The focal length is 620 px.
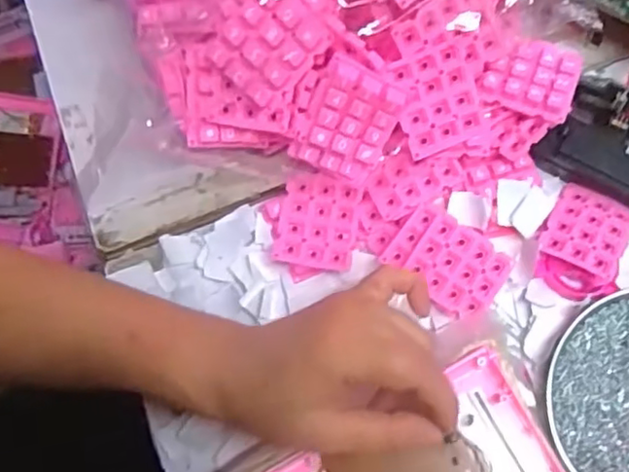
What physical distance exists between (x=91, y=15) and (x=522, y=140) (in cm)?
32.9

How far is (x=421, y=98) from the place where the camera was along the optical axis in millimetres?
372

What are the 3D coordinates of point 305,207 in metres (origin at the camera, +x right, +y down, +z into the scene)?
(-0.004, -0.018, 0.408)

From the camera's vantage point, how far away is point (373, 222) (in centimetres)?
40.4

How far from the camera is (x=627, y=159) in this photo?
1.223ft

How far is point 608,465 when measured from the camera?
335 millimetres

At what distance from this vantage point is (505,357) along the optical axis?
1.152 ft

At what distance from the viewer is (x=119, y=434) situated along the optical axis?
436 millimetres

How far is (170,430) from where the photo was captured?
0.401 meters

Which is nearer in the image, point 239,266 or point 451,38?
point 451,38

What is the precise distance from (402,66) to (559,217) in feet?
0.447

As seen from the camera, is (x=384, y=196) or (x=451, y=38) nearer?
(x=451, y=38)

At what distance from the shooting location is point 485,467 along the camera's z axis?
332 mm

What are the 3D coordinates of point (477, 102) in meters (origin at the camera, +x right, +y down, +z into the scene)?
(0.100, -0.081, 0.372)

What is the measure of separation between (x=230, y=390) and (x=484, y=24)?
0.252 m

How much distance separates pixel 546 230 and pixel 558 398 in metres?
0.104

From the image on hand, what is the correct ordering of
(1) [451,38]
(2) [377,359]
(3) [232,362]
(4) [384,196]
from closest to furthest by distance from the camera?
(2) [377,359] < (3) [232,362] < (1) [451,38] < (4) [384,196]

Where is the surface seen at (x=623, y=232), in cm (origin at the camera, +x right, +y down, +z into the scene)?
(19.6, -0.3, 37.0)

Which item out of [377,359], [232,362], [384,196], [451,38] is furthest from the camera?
[384,196]

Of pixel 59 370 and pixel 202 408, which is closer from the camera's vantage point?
pixel 202 408

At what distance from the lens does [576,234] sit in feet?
1.212

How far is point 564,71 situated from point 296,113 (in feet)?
0.554

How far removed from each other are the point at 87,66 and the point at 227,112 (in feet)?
0.498
